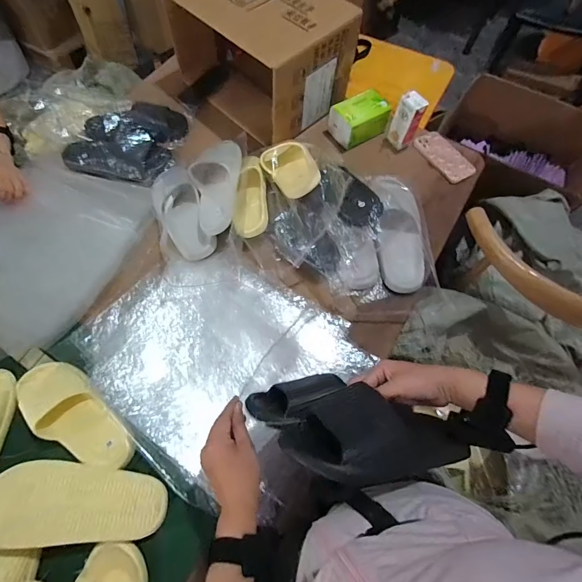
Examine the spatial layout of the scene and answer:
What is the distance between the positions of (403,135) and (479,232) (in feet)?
0.975

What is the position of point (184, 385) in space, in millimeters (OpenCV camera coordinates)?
(-195, 170, 651)

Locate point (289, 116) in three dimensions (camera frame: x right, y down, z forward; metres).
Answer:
(-0.005, -0.415, 0.808)

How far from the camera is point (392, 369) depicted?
0.469m

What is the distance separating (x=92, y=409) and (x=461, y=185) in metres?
0.904

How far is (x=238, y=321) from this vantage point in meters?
0.705

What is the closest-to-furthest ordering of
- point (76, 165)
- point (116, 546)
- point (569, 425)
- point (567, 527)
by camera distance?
point (569, 425) → point (116, 546) → point (567, 527) → point (76, 165)

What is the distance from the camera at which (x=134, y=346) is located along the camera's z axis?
2.189 feet

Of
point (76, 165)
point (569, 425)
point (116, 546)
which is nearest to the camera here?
point (569, 425)

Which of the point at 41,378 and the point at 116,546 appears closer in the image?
the point at 116,546

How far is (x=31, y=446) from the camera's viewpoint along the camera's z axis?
23.80 inches

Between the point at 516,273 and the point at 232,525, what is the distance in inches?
26.20

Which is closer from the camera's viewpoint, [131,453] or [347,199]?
[131,453]

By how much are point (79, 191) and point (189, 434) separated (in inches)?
23.19

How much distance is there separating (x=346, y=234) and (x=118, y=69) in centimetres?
103.5

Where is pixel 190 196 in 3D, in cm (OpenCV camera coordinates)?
(-22.4, -21.3, 76.4)

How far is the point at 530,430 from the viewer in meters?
0.397

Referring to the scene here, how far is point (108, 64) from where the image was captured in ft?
3.753

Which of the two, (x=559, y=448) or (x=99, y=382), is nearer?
(x=559, y=448)

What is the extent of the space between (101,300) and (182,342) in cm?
19.7

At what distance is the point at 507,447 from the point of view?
44.7 cm

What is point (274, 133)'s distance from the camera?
2.708ft

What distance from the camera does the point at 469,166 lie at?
85.7cm
